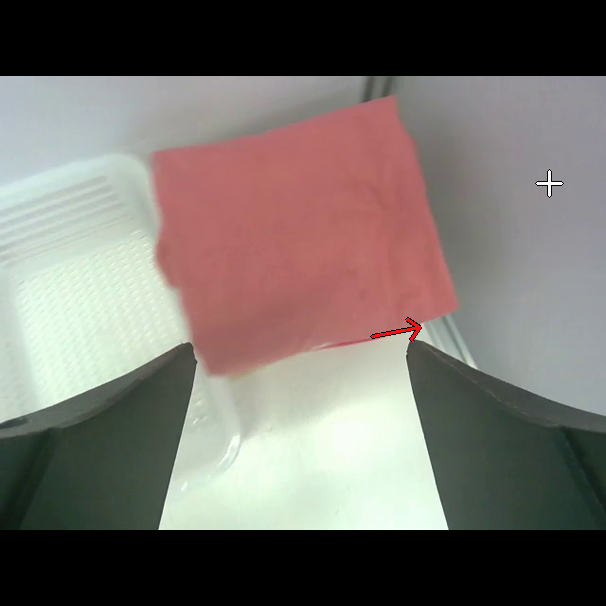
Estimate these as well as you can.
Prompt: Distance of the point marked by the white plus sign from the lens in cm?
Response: 26.5 cm

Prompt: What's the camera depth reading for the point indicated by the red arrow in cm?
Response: 50.9 cm

